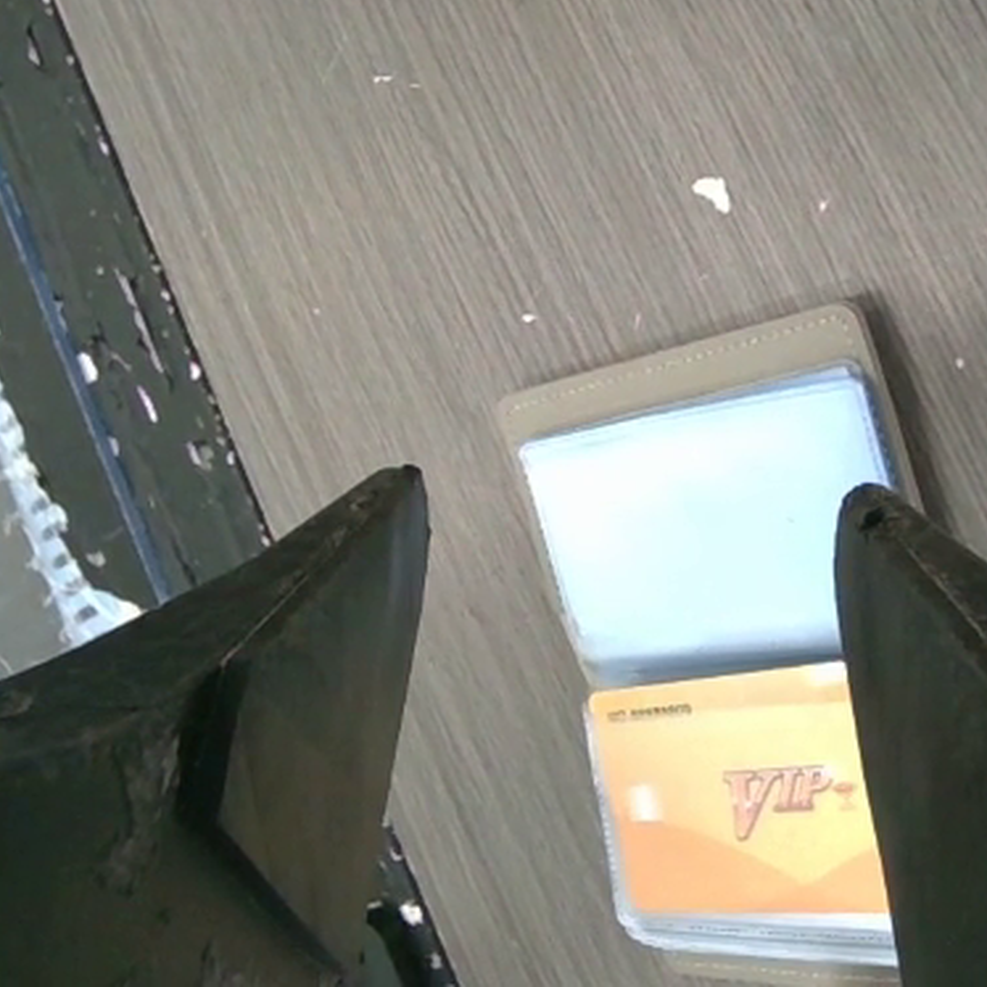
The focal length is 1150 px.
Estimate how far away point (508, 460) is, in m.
0.308
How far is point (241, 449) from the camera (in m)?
0.365
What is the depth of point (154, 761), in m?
0.069
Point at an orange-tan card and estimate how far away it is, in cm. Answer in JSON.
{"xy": [721, 750], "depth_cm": 26.4}
